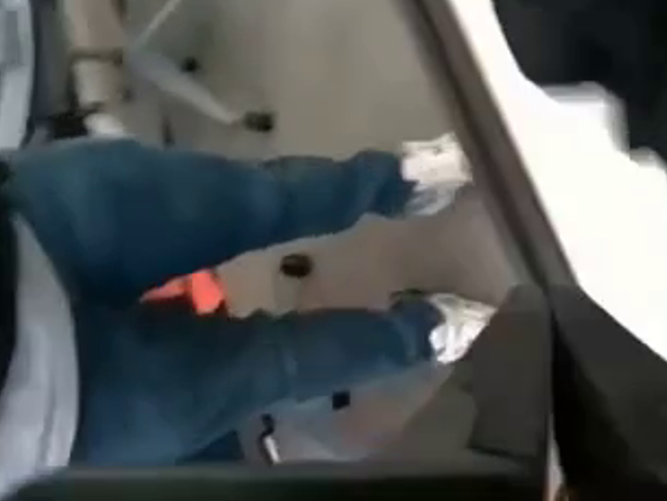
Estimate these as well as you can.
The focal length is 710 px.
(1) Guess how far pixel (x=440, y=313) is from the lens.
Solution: 116.1 cm.
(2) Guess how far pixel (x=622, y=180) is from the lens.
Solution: 19.4 cm.
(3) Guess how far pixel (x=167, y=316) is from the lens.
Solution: 87.7 cm.
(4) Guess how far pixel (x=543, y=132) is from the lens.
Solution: 21.4 cm.
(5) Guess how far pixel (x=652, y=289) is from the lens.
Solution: 19.0 cm.
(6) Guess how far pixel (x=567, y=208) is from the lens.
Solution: 21.0 cm.
